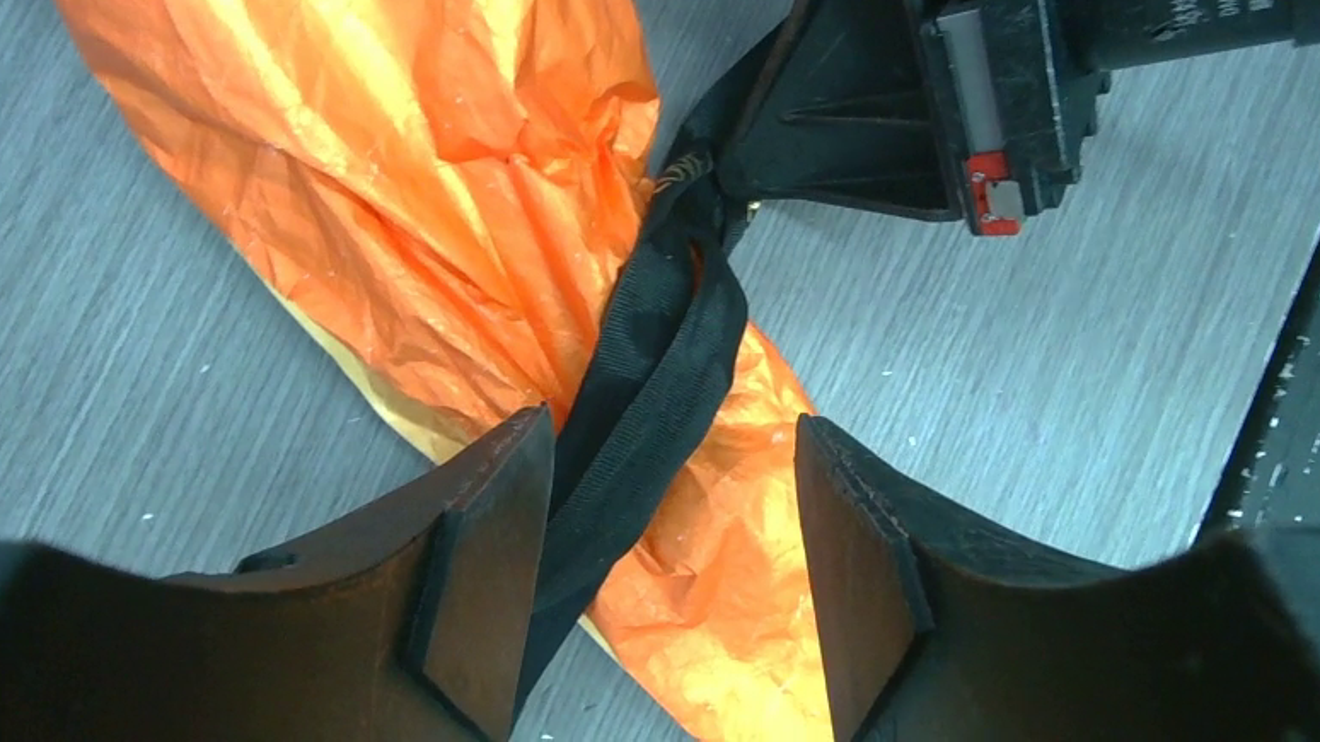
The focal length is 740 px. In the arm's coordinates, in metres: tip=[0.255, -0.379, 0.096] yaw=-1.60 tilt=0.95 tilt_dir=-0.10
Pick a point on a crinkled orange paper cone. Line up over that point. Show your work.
Crinkled orange paper cone: pixel (379, 84)
Where the gripper would land: (660, 421)
Error right in the picture ≈ -0.062 m
Error up in the picture ≈ 0.072 m
Picture right, in the arm's axes = (cos(yaw), sin(yaw)) = (cos(-1.60), sin(-1.60)) = (-0.029, -1.000)
Picture up, in the arm's axes = (-sin(yaw), cos(yaw)) = (1.000, -0.029)
Move = error right × picture right + error up × picture up = -0.062 × (-0.029, -1.000) + 0.072 × (1.000, -0.029) = (0.074, 0.060) m
Goal = tip + move = (0.255, -0.379) + (0.074, 0.060) = (0.329, -0.319) m
Length of the move = √(0.074² + 0.060²) = 0.095 m
Already lined up (within 0.02 m)? 0.095 ≥ 0.02, so no
